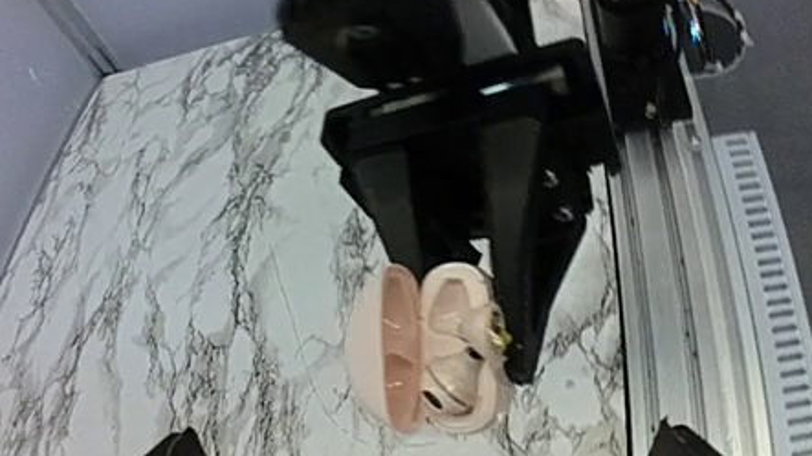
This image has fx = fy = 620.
Prompt: So how far away from us is the charging case located at column 424, row 345 in this picture? Use mm. Answer in a sentence.
Response: In camera coordinates, the charging case located at column 424, row 345 has a depth of 165 millimeters.

Prompt: What's the charging case located at column 424, row 345's width? Use mm. Answer in a sentence.
Response: The real width of the charging case located at column 424, row 345 is roughly 44 millimeters.

